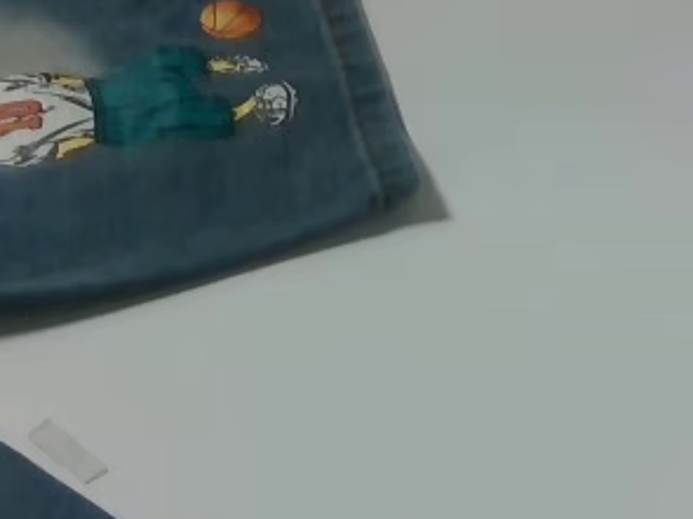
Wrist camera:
Prompt: Need depth of the small white tag located at (69, 447) from the camera.
Response: 483 millimetres.

Prompt: Need depth of point (5, 261) from the camera.
Response: 542 millimetres.

Prompt: Need depth of point (207, 412) from the camera.
Response: 494 millimetres.

Prompt: Need depth of point (614, 15) from the camera.
Response: 666 millimetres.

Prompt: Need depth of point (196, 318) from the camera.
Response: 526 millimetres.

Prompt: Need depth of point (29, 297) from the camera.
Response: 527 millimetres.

Prompt: Work out how far point (327, 64) is from point (29, 297).
Response: 181 millimetres.

Prompt: From where the camera is, is point (614, 268) the more distant one compared to point (327, 64)? Return a boolean.
Response: False

